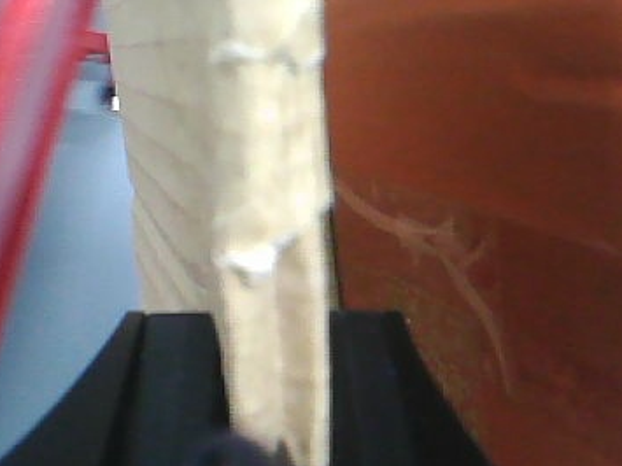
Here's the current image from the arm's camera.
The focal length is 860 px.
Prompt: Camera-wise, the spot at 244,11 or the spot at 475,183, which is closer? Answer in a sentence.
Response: That would be the spot at 244,11.

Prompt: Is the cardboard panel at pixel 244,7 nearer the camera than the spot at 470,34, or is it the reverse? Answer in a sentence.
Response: That would be the cardboard panel at pixel 244,7.

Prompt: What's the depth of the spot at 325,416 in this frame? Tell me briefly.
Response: Maybe 92 millimeters.

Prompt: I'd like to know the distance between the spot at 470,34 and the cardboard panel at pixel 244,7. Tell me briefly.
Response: Close to 82 millimeters.

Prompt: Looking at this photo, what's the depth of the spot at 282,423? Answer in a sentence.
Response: Its depth is about 92 millimeters.

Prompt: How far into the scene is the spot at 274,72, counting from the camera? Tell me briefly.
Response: 81 millimeters.

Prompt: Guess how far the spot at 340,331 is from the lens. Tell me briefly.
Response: 97 millimeters or so.

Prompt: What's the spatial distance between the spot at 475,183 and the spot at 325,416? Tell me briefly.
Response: Somewhere around 85 millimeters.

